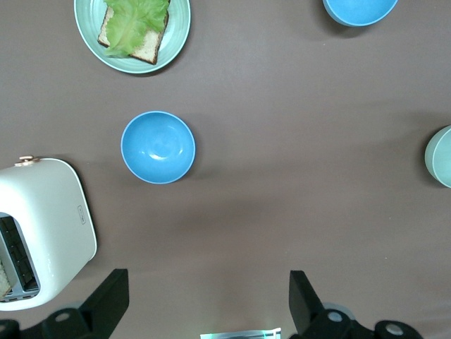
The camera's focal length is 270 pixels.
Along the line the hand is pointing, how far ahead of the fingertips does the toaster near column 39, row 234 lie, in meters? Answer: 0.242 meters or so.
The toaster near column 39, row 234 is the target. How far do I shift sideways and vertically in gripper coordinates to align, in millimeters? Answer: Shift 276 millimeters to the left and 52 millimeters down.
